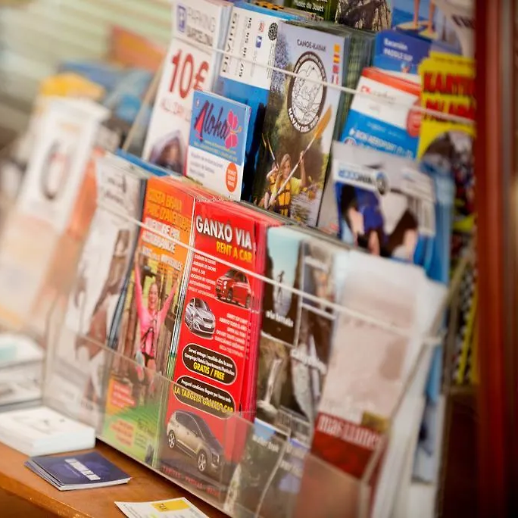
The estimate for the length of the car rental brochure at (213,349) is twenty-one centimetres.
distance from the blue booklet at (77,471) to the car rental brochure at (213,349) is roughly fourteen centimetres
